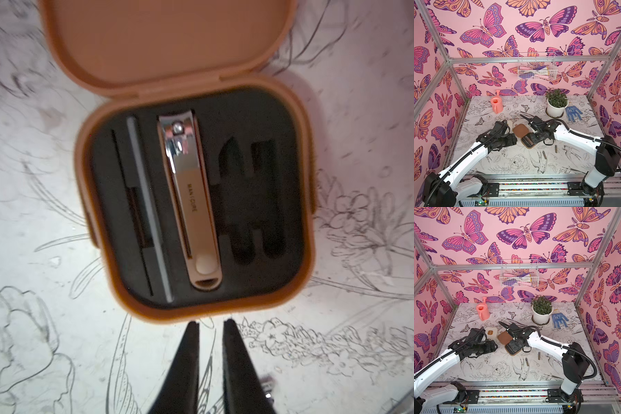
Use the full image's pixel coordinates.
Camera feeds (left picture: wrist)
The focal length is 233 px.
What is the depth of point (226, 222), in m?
0.120
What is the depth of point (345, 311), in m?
0.144
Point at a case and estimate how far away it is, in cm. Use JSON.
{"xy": [168, 39], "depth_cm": 11.0}
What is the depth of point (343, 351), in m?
0.150
